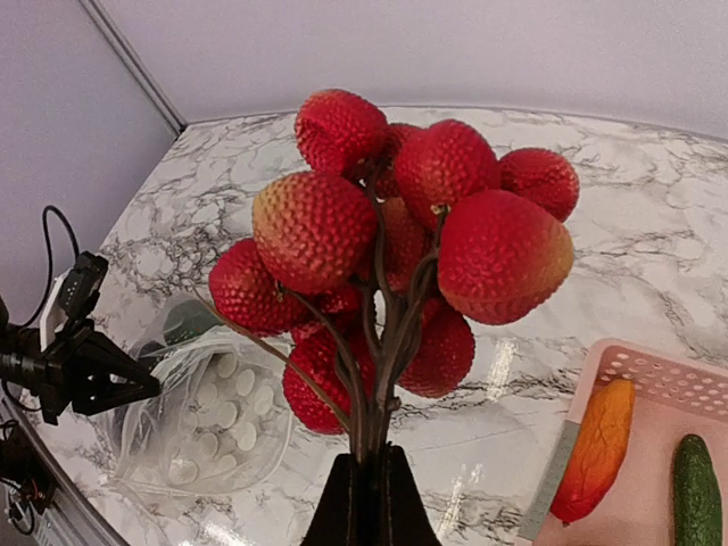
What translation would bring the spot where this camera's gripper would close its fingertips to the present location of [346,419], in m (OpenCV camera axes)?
(-0.004, -0.009, 0.015)

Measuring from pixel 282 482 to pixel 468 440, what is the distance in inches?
6.86

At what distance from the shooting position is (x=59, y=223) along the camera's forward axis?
63.6 centimetres

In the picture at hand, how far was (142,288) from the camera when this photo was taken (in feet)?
1.784

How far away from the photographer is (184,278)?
1.711 feet

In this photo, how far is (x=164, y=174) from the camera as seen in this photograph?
71.8 cm

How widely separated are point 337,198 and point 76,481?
1.855 feet

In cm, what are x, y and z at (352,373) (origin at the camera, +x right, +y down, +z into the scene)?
(-0.1, 2.8, 10.4)

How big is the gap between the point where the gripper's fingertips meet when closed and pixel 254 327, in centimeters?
5.5

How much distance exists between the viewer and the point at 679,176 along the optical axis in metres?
0.355

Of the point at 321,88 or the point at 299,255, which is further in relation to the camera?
the point at 321,88

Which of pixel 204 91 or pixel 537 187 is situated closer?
pixel 537 187

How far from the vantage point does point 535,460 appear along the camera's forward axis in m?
0.272

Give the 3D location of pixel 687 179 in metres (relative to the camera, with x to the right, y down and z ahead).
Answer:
(0.406, -0.111, 0.349)

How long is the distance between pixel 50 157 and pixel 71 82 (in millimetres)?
163

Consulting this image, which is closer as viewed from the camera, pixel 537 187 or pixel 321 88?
pixel 537 187

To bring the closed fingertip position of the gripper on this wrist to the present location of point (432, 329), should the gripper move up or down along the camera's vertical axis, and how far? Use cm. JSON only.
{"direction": "up", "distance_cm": 3.3}

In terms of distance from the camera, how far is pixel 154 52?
0.669 metres

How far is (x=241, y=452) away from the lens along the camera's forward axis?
1.170ft

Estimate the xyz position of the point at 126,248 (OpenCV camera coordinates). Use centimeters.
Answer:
(-40.7, -3.8, 62.1)

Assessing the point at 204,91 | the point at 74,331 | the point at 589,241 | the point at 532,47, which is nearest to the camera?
the point at 74,331

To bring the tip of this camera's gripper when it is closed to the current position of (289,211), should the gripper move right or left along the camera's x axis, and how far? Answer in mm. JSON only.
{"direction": "left", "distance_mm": 19}

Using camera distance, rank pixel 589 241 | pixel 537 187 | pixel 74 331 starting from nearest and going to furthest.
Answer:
pixel 537 187 → pixel 74 331 → pixel 589 241

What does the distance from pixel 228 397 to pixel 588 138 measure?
1.774ft

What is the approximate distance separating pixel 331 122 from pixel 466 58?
46.2 cm

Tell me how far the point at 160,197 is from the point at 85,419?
417 mm

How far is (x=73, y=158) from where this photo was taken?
0.642 meters
